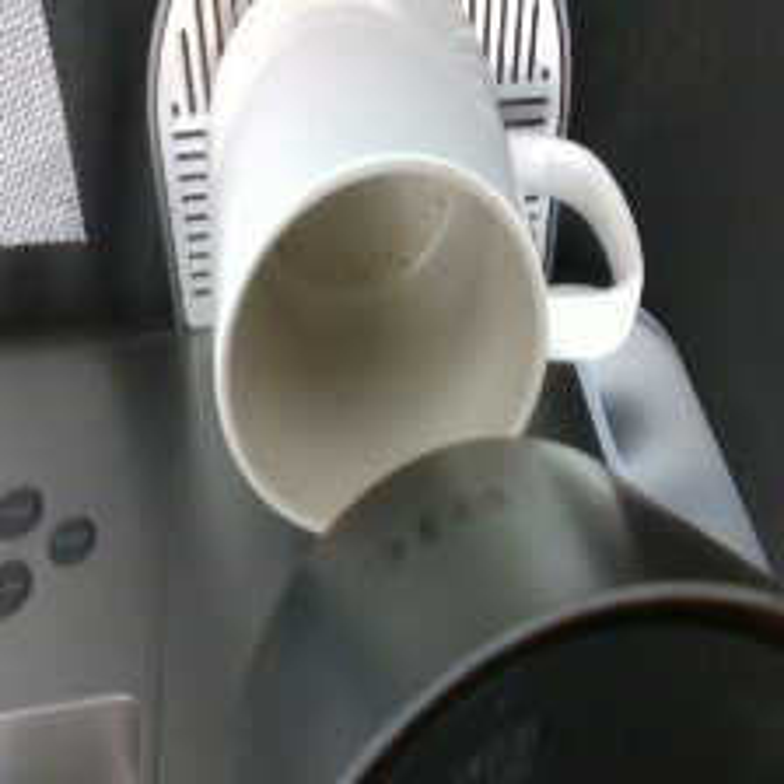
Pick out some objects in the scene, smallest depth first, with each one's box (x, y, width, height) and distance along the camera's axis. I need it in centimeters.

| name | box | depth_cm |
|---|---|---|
| white mug | [210, 0, 434, 532] | 32.4 |
| white textured cloth | [0, 0, 88, 245] | 32.7 |

